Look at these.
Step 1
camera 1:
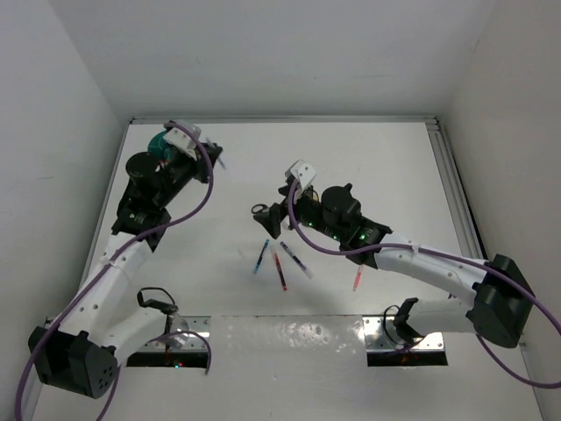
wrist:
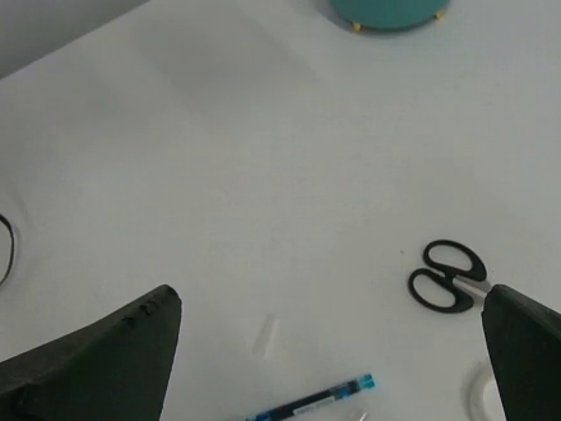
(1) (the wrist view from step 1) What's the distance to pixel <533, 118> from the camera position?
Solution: 43.5 cm.
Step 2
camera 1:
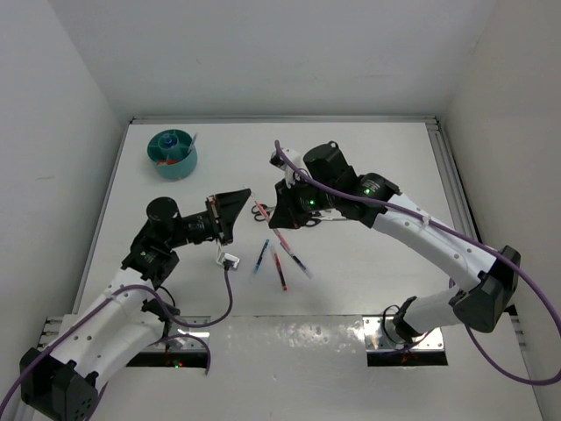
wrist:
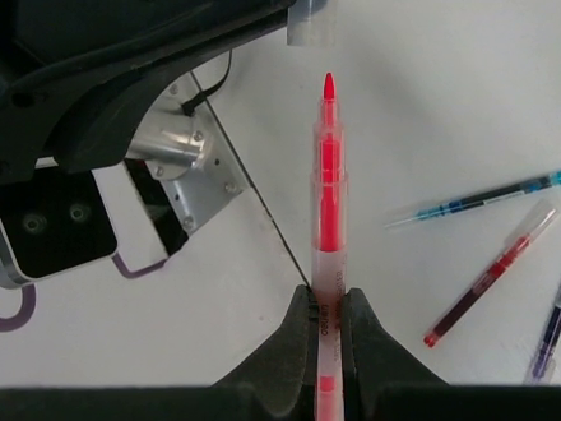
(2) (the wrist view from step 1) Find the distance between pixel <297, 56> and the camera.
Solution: 53.3 cm.
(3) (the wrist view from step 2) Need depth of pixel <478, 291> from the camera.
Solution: 35.7 cm.
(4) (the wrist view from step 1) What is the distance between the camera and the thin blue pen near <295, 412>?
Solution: 33.9 cm.
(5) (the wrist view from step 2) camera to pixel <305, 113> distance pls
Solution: 45.1 cm.
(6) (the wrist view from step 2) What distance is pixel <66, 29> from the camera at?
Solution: 12.5 cm.
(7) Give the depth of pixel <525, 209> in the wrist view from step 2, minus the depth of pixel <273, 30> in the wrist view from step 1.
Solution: -21.7 cm.
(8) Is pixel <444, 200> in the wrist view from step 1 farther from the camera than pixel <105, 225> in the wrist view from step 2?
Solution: Yes.
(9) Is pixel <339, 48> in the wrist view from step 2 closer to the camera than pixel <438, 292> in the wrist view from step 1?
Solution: No.
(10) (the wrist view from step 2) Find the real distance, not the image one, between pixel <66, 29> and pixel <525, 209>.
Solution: 32.0 cm.
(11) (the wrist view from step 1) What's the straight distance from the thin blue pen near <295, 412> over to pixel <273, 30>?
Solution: 40.5 cm.
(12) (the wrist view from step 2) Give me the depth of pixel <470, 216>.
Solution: 36.7 cm.
